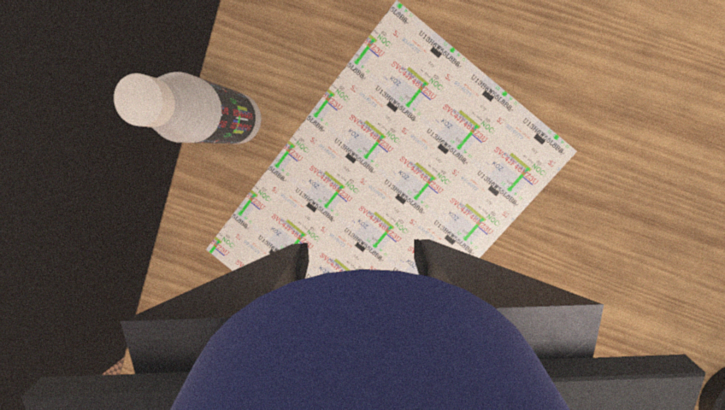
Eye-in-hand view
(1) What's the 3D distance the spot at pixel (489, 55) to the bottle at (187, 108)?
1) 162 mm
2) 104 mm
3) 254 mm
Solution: 3)
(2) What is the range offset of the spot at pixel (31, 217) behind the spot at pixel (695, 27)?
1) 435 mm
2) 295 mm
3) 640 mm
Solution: 2)
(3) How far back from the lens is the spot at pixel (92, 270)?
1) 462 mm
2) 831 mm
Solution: 2)
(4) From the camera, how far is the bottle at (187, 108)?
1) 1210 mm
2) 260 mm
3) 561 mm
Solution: 2)
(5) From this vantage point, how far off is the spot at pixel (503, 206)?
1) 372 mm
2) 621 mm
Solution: 1)
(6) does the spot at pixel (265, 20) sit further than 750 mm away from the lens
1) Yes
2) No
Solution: 2)
